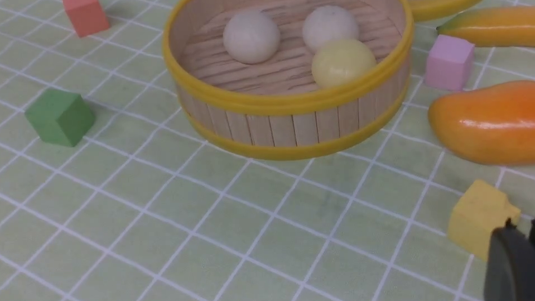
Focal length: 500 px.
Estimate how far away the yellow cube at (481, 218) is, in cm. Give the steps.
Physical size: about 4.8 cm
Edges: (459, 245), (504, 192)
Size in pixels = sqrt((504 - 459)^2 + (245 - 192)^2) = 70 px
Depth = focal length * physical size / size in pixels = 500 * 4.8 / 70 = 34.3 cm
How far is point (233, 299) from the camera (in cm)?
34.6
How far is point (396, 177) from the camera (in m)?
0.407
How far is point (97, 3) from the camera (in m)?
0.562
